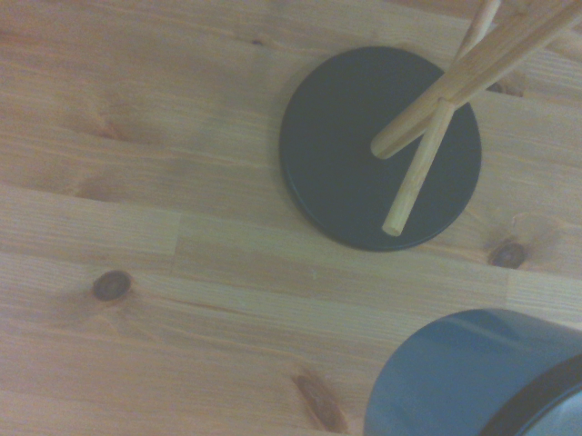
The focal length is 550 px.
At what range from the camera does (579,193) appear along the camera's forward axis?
0.45m

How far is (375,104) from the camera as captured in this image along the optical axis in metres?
0.42

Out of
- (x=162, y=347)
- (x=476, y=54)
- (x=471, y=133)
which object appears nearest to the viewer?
(x=476, y=54)

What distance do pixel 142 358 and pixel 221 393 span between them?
6.2 centimetres

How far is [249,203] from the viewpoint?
415 mm

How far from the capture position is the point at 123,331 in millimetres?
396

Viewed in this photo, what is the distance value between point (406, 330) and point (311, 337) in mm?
73

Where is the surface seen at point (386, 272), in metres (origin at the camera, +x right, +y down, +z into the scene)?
(0.073, 0.042, 0.422)

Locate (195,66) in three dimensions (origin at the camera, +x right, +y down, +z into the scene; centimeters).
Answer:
(-7.3, -11.5, 41.9)

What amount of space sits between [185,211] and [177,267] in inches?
1.66

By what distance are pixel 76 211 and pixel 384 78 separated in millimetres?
248

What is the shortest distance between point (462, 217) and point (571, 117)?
0.410 ft

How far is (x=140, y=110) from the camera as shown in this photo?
0.41 m

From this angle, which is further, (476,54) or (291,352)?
(291,352)

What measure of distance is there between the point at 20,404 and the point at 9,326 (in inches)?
2.14

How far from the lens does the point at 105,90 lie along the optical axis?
410mm

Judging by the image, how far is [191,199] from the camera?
16.15 inches

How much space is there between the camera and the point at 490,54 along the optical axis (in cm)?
23.9

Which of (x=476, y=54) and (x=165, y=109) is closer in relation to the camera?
(x=476, y=54)

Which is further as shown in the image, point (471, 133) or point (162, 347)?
point (471, 133)

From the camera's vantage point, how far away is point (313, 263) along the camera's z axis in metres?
0.42

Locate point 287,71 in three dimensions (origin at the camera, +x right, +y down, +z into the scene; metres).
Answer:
(-0.003, -0.114, 0.427)

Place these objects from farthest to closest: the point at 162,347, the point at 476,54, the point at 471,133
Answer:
the point at 471,133 > the point at 162,347 > the point at 476,54
